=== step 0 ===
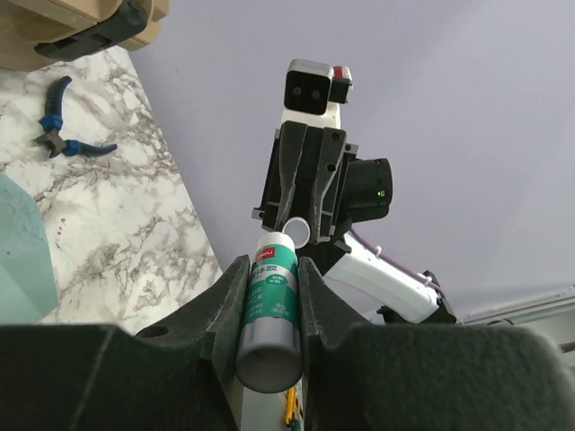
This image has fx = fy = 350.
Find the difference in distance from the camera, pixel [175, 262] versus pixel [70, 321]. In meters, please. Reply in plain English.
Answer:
Compared with pixel [70, 321], pixel [175, 262] is farther from the lens by 0.262 meters.
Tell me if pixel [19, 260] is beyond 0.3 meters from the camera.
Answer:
yes
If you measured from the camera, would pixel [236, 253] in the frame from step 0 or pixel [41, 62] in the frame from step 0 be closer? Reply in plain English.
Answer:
Depth-wise, of pixel [236, 253] in the frame from step 0 and pixel [41, 62] in the frame from step 0, the nearer is pixel [41, 62] in the frame from step 0.
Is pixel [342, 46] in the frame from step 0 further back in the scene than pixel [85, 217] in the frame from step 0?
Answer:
yes
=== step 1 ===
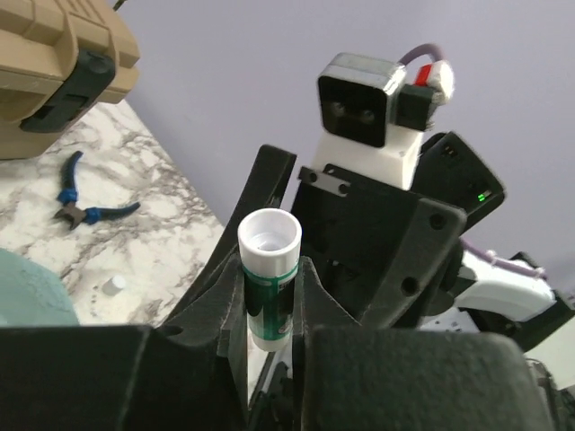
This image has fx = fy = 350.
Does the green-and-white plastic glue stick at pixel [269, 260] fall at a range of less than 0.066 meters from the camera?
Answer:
no
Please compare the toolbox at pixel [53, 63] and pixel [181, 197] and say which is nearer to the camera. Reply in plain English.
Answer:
Weighing the toolbox at pixel [53, 63] against pixel [181, 197] for camera distance, the nearer is the toolbox at pixel [53, 63].
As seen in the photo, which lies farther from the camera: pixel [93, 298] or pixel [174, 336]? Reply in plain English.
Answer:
For pixel [93, 298] versus pixel [174, 336], the deeper object is pixel [93, 298].
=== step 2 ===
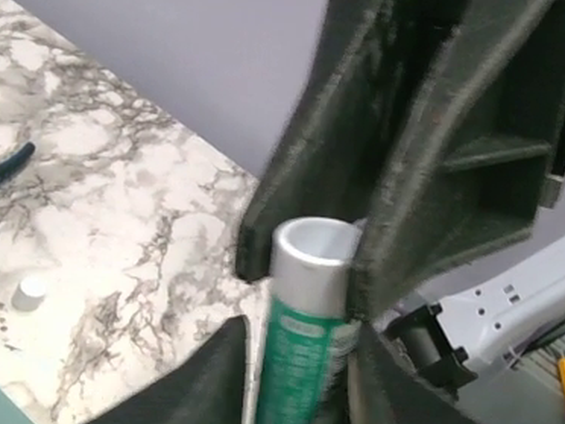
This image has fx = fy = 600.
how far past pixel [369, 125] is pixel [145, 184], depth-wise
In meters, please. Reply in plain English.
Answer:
From the camera, pixel [145, 184] is more distant than pixel [369, 125] by 0.511 meters.
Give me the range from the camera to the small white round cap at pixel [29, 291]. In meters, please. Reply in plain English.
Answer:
The small white round cap at pixel [29, 291] lies at roughly 0.463 meters from the camera.
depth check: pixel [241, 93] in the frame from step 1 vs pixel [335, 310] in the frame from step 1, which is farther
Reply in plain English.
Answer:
Between pixel [335, 310] in the frame from step 1 and pixel [241, 93] in the frame from step 1, the one that lies farther from the camera is pixel [241, 93] in the frame from step 1.
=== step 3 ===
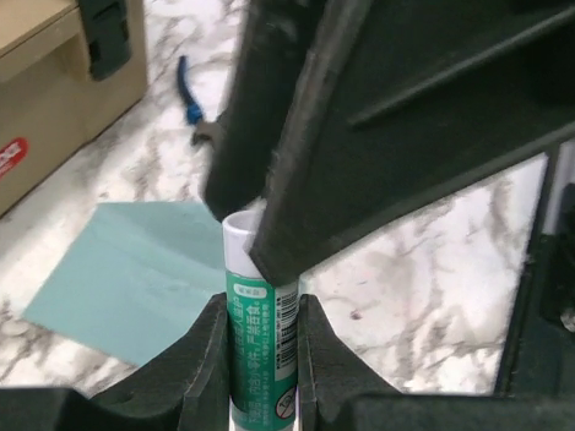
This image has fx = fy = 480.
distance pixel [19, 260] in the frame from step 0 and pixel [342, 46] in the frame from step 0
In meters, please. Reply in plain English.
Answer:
In the real scene, pixel [19, 260] in the frame from step 0 and pixel [342, 46] in the frame from step 0 are separated by 0.651 meters, point to point.
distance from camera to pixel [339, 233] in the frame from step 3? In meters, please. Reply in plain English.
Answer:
Pixel [339, 233] in the frame from step 3 has a depth from the camera of 0.103 meters.
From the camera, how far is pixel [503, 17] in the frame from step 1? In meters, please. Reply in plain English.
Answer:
The distance between the camera and pixel [503, 17] in the frame from step 1 comes out to 0.602 meters.
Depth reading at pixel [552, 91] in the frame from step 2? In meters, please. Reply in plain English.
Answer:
Pixel [552, 91] in the frame from step 2 is at a depth of 0.146 meters.
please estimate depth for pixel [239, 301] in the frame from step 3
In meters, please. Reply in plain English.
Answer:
Pixel [239, 301] in the frame from step 3 is at a depth of 0.119 meters.
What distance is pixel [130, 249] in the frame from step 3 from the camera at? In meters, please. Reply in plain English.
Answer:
From where the picture was taken, pixel [130, 249] in the frame from step 3 is about 0.456 meters away.
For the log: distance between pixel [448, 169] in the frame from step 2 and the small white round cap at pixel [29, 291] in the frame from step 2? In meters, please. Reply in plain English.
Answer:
Taking depth into account, pixel [448, 169] in the frame from step 2 and the small white round cap at pixel [29, 291] in the frame from step 2 are 0.413 meters apart.
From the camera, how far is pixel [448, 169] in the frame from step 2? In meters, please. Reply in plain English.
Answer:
From where the picture was taken, pixel [448, 169] in the frame from step 2 is about 0.125 meters away.
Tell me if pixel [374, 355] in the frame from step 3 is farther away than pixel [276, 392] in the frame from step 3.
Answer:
yes
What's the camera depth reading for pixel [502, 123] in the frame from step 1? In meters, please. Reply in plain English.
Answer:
The depth at pixel [502, 123] in the frame from step 1 is 0.655 meters.
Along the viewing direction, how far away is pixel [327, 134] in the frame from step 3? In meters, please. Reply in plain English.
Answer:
The estimated depth of pixel [327, 134] in the frame from step 3 from the camera is 0.097 meters.
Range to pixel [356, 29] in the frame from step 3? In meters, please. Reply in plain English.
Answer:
The range from the camera to pixel [356, 29] in the frame from step 3 is 0.091 meters.
